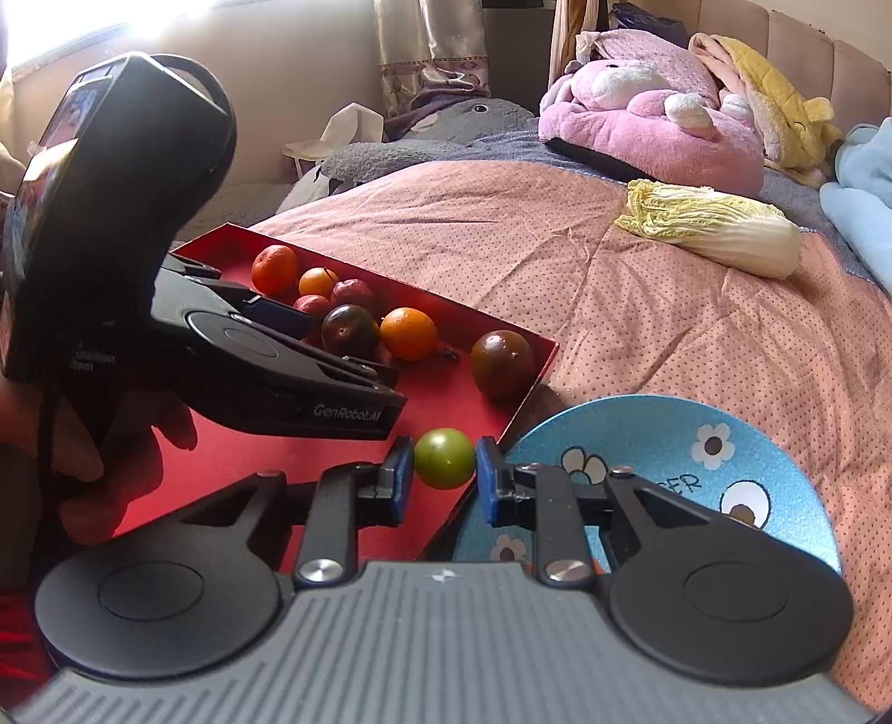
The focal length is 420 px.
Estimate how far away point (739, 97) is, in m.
0.45
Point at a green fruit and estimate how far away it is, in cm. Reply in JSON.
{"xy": [444, 459], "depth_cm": 13.3}
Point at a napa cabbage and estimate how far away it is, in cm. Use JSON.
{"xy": [719, 228], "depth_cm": 34.0}
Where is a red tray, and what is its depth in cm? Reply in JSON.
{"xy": [234, 456], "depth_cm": 20.5}
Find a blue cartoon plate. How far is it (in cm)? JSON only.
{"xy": [741, 435], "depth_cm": 18.9}
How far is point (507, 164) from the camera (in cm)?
52.1
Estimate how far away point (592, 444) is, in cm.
20.5
